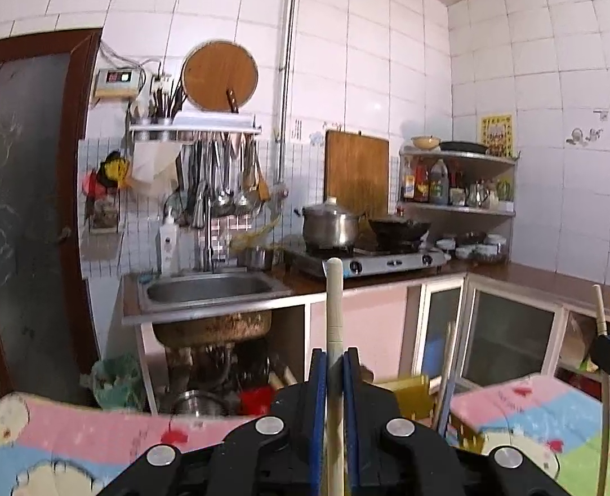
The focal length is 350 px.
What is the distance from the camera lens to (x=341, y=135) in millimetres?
1814

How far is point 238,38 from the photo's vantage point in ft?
4.835

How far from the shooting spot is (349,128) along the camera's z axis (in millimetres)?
1855

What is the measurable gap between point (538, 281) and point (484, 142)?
3.501 feet

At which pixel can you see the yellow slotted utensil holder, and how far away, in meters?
(410, 392), 0.310 meters

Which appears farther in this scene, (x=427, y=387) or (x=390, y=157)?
(x=390, y=157)

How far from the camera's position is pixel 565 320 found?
3.732 ft

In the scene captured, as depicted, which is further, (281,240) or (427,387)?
(281,240)

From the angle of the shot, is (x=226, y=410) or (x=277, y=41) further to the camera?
(x=277, y=41)

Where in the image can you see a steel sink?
(210, 290)

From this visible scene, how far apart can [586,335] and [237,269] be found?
163.0 centimetres

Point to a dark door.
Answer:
(30, 231)

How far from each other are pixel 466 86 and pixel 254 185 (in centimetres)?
171.3

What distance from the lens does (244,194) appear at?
5.063 ft

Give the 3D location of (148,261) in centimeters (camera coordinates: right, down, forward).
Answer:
(-69.7, 5.1, 144.0)

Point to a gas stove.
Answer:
[379,259]

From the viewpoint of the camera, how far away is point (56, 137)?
116.4 cm

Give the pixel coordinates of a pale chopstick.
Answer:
[332,304]

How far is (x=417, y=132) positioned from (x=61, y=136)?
202.7cm

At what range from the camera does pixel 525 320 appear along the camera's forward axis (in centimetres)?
132.0

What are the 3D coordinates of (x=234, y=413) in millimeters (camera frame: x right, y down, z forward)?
(-284, 634, 1227)

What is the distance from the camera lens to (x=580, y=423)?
1.211ft
